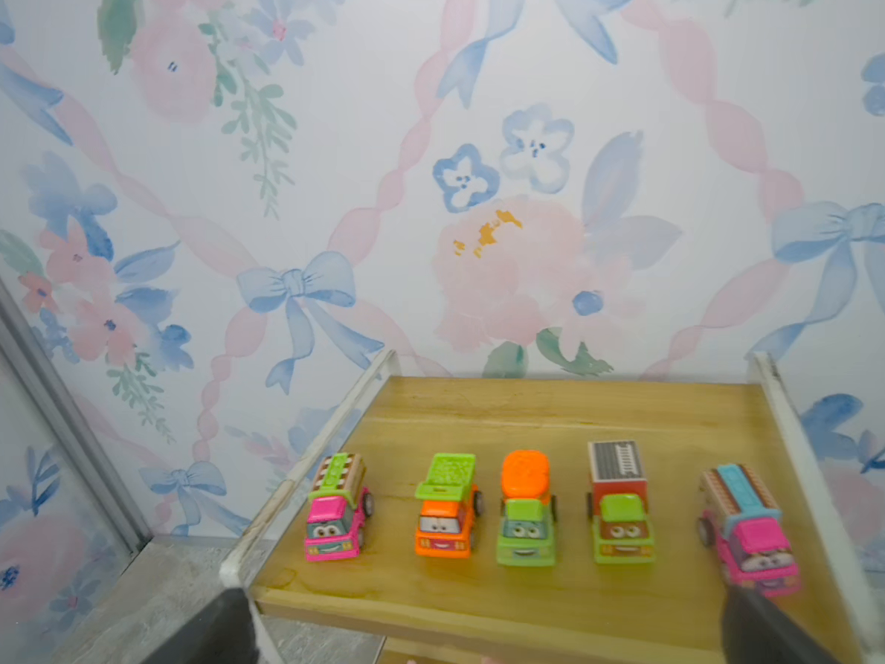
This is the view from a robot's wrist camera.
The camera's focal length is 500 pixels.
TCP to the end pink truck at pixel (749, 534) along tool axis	9.7 centimeters.
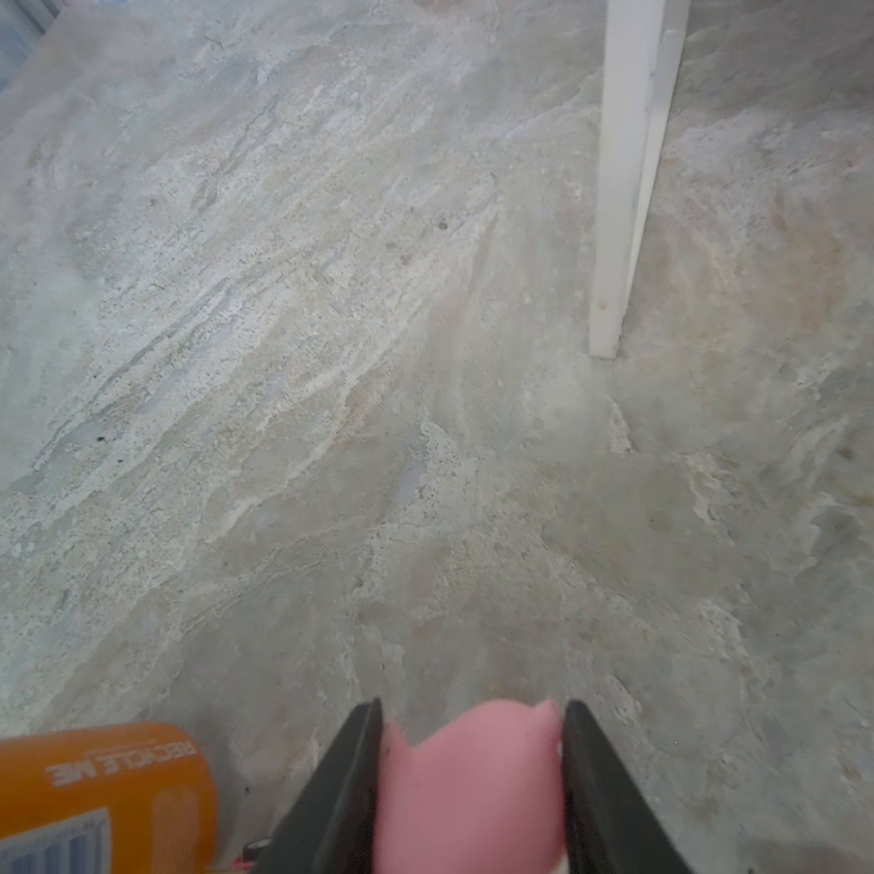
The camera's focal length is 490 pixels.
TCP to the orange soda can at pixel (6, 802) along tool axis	0.5 centimeters.
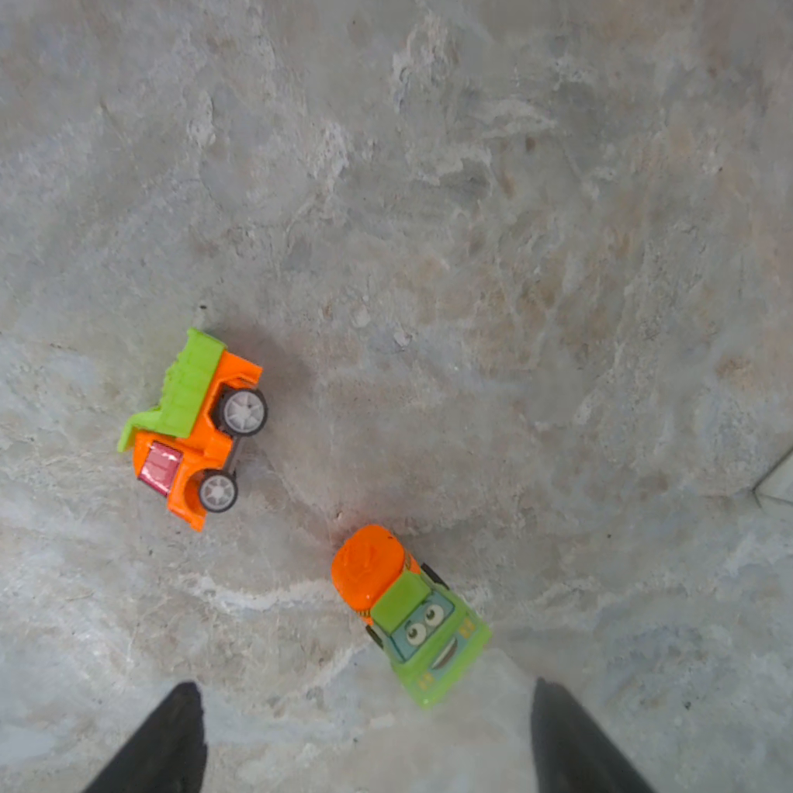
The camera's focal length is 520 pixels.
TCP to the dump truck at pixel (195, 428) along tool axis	6.8 centimeters.
